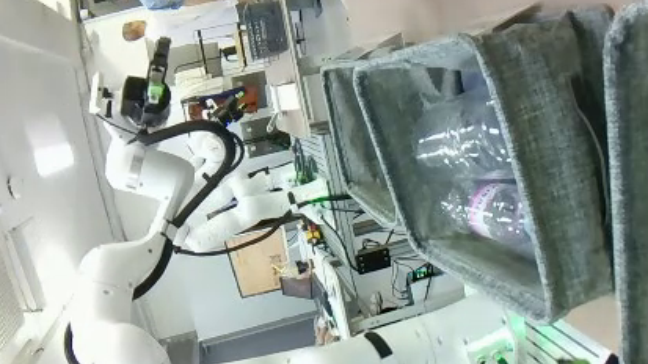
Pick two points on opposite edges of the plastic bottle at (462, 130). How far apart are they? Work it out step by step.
Physical size ≈ 8.2 cm
Edge pixels: (461, 95), (464, 176)
Size in the image = √((464 - 461)² + (176 - 95)²) = 81 px
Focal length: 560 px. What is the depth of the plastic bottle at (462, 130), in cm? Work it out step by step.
Distance = focal length · physical size / size in the image = 560 · 8.2 / 81 = 56.7 cm
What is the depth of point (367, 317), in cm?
248.6
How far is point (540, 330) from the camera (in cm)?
85.8
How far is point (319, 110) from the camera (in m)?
2.16
